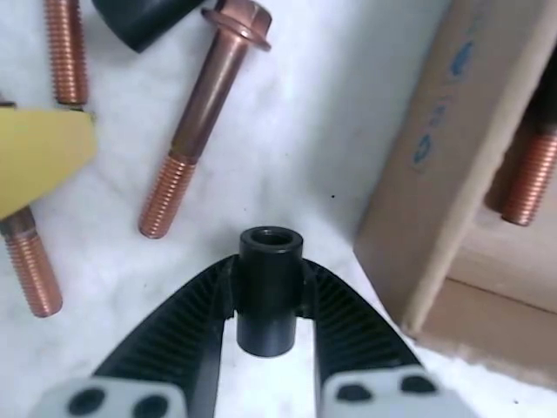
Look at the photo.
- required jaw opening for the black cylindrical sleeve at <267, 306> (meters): 0.019
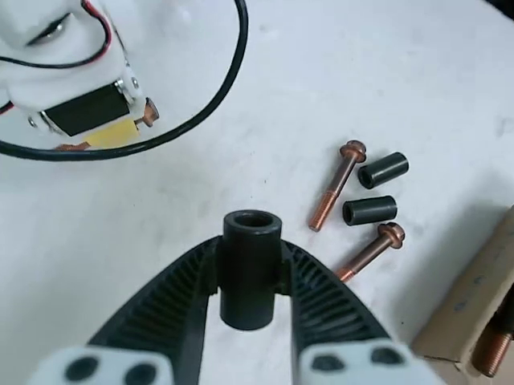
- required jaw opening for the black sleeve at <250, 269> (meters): 0.022
